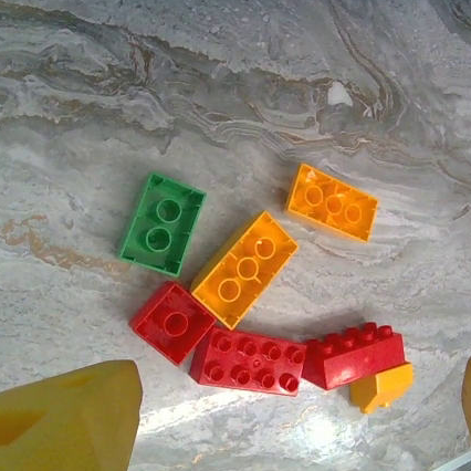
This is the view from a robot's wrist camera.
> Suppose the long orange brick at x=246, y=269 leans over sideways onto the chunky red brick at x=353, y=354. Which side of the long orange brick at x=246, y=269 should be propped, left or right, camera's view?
Right.
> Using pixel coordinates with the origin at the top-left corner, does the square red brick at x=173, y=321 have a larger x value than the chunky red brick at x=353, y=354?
No.
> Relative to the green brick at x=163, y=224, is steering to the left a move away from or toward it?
Toward.
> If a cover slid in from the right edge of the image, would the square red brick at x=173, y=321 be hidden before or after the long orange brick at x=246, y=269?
After.
